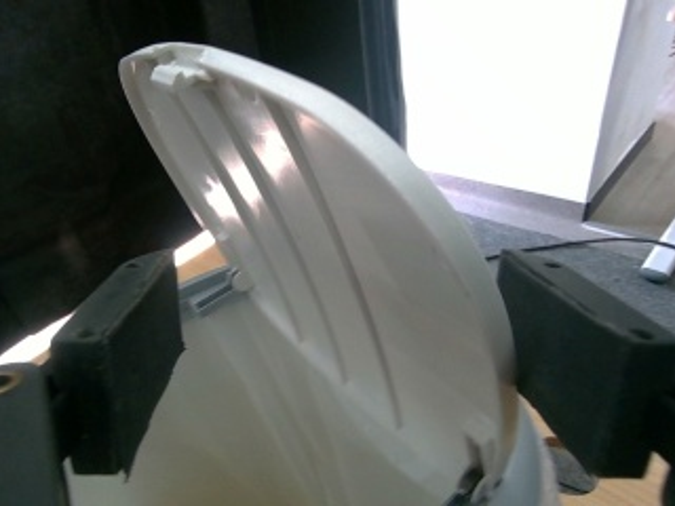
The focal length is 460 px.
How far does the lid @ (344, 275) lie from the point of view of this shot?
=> approximately 0.14 m
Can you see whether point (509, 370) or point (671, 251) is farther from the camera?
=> point (671, 251)
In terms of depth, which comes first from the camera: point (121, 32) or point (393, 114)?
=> point (121, 32)
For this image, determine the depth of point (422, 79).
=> approximately 1.72 m
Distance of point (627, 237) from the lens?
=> approximately 1.57 m
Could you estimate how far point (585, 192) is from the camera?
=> approximately 1.63 m
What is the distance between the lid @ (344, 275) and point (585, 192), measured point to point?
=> approximately 1.72 m
